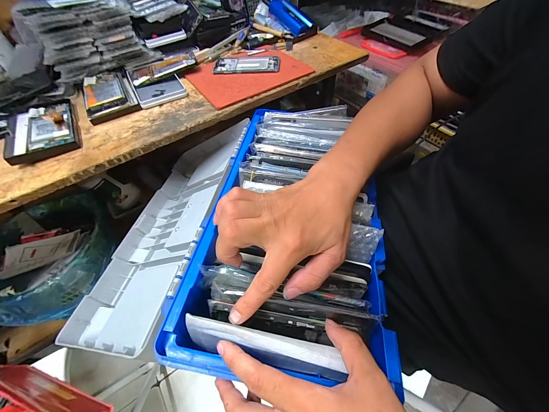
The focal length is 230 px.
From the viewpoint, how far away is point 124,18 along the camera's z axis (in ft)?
1.61

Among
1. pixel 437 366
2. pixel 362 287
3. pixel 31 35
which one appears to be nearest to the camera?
pixel 362 287

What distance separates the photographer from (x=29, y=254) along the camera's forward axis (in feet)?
1.95

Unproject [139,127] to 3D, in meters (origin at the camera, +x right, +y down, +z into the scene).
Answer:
(-0.257, -0.150, 0.445)

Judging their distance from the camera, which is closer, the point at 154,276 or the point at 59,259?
the point at 154,276

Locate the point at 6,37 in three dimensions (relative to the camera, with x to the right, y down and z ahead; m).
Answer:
(-0.624, -0.392, 0.546)

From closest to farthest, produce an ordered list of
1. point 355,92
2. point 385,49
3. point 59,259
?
point 59,259 < point 385,49 < point 355,92

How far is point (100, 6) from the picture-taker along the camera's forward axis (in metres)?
0.45

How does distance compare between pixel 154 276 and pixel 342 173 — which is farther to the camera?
pixel 154 276

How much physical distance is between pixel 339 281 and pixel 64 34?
674mm

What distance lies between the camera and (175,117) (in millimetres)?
459

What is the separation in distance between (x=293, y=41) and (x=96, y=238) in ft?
2.39

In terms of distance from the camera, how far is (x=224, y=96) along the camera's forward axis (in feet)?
1.61

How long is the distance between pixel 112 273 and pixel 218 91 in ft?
1.34

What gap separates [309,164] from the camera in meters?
0.36

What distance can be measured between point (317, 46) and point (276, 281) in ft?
2.12

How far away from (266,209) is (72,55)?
56.9 centimetres

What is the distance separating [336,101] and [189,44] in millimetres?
471

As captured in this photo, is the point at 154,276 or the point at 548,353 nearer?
the point at 548,353

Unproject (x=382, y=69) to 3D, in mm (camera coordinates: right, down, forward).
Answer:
(289, -367, 630)

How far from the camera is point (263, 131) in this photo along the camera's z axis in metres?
0.42

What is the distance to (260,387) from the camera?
183 millimetres

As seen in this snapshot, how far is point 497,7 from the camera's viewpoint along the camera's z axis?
242 mm
